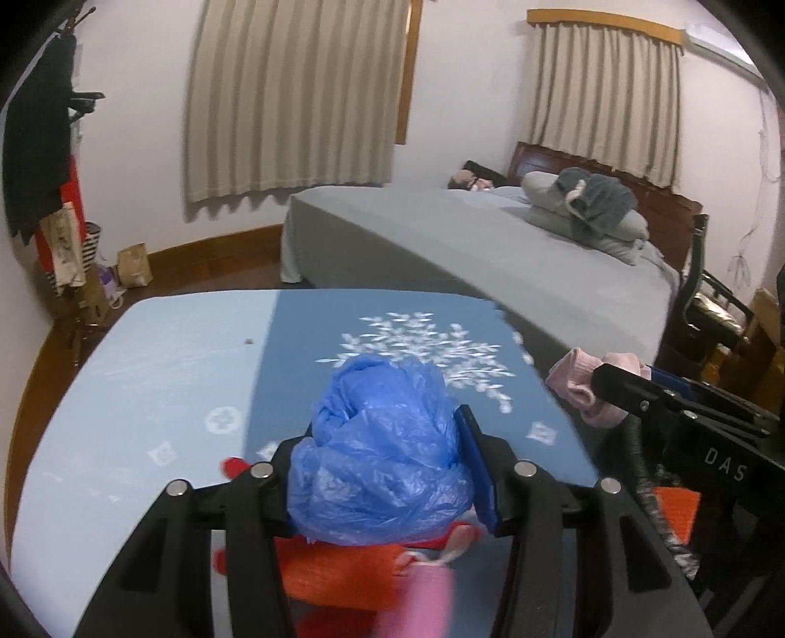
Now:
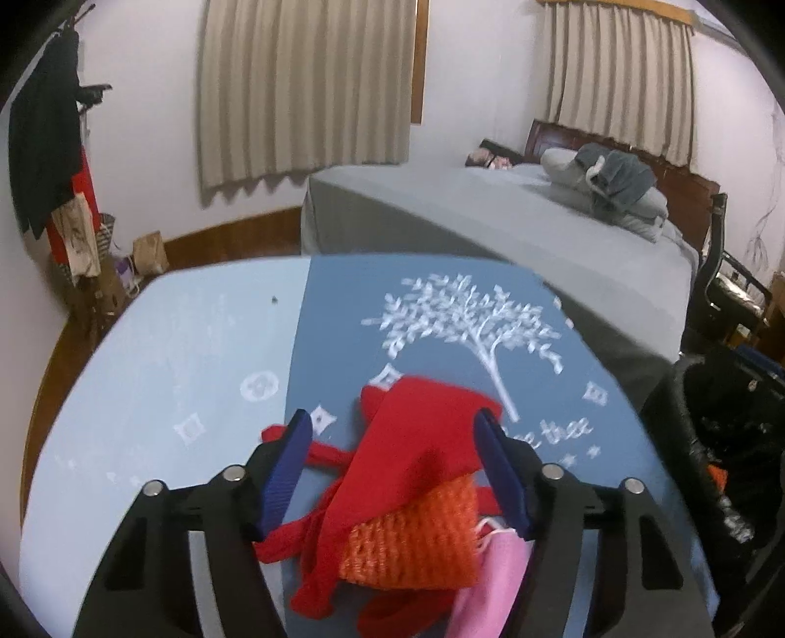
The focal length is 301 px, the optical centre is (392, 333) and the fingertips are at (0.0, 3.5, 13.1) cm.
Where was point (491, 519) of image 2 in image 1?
[420, 552]
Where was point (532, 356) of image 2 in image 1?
[480, 395]
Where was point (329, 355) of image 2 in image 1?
[286, 392]
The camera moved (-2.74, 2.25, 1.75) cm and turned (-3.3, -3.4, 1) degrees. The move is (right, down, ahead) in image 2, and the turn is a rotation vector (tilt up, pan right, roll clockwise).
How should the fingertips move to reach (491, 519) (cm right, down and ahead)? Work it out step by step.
Same point in image 1: (420, 552)
Lens distortion: too large to triangulate
Depth ≈ 14.2 cm
Right of the camera ≈ 5.7 cm
Down from the camera ≈ 10.7 cm
Offset = (right, down, depth) - fingertips = (5.7, 10.7, 14.2) - (0.0, 3.5, 13.1) = (5.7, 7.2, 1.1) cm
Between the fingers? no
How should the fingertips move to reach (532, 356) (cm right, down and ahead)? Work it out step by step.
Same point in image 1: (480, 395)
Lens distortion: too large to triangulate
Depth ≈ 26.7 cm
Right of the camera ≈ 13.4 cm
Down from the camera ≈ 2.2 cm
Offset = (right, down, depth) - fingertips = (13.4, 2.2, 26.7) - (0.0, 3.5, 13.1) = (13.4, -1.3, 13.6) cm
Between the fingers? no
